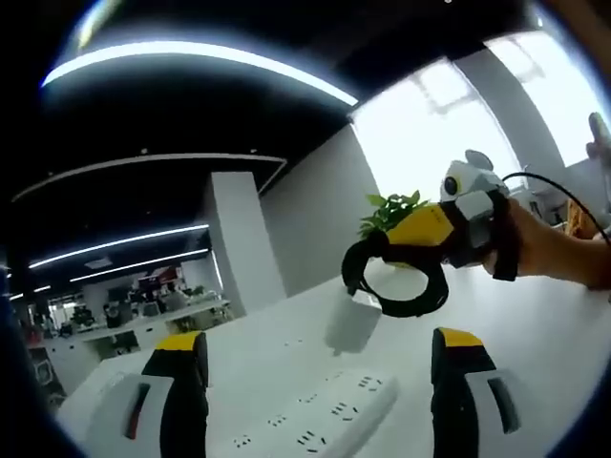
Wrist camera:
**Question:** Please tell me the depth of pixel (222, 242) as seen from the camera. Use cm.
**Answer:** 260.8

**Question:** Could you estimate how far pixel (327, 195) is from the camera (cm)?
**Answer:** 284.3

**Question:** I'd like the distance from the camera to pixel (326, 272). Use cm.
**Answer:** 309.2

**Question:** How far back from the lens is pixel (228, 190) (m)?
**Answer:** 2.782

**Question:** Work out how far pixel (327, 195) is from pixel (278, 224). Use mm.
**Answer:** 1282

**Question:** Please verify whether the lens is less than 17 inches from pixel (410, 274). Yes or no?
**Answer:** no

